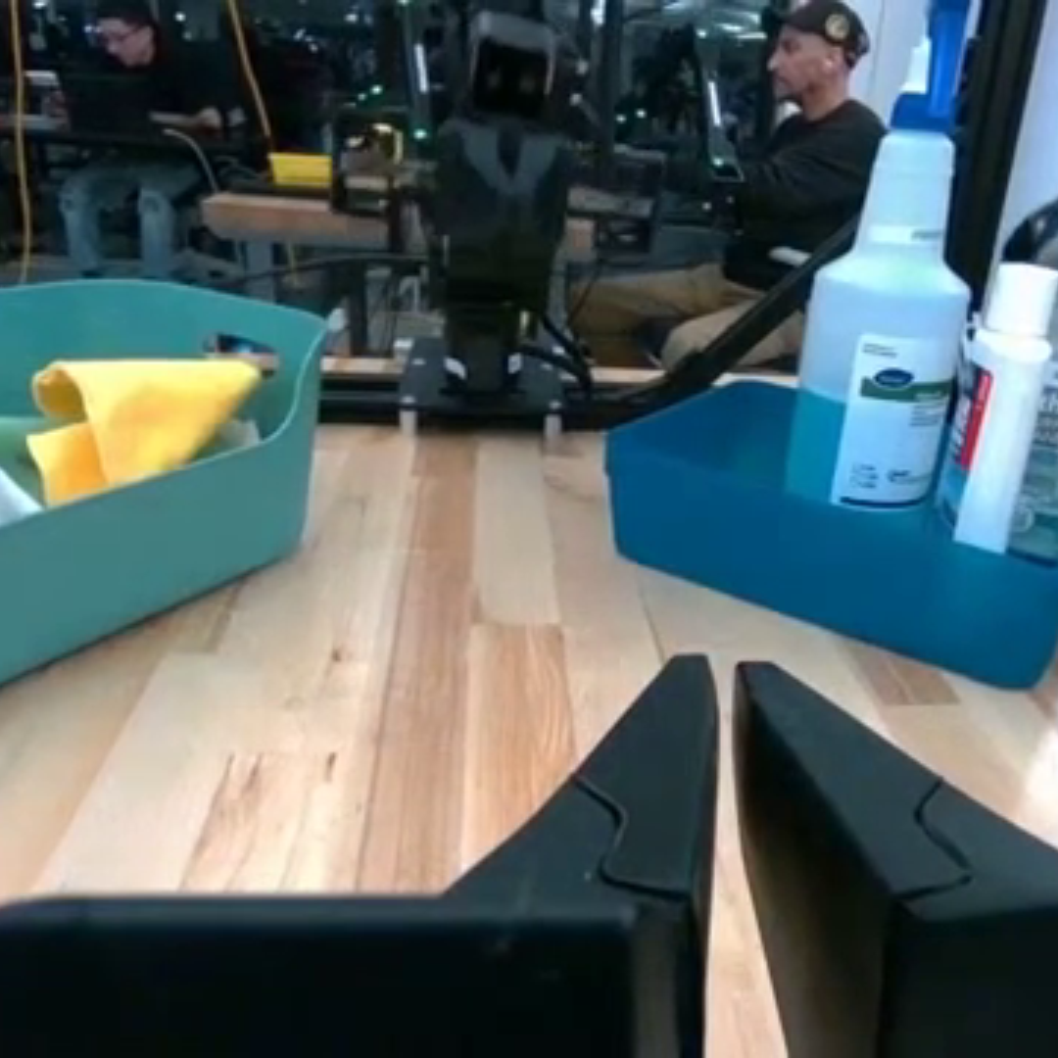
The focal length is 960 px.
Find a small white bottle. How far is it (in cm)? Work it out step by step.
Pixel: (1006, 362)
Edge pixels: (960, 398), (1038, 414)
Span in pixels = √((1038 - 960)² + (414 - 398)²) = 80 px
Physical span ≈ 3.5 cm
Distance = focal length × physical span / span in pixels = 960 × 3.5 / 80 = 42.0 cm
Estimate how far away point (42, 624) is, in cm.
38.3
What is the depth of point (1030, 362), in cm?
41.8
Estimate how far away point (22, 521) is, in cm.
35.6
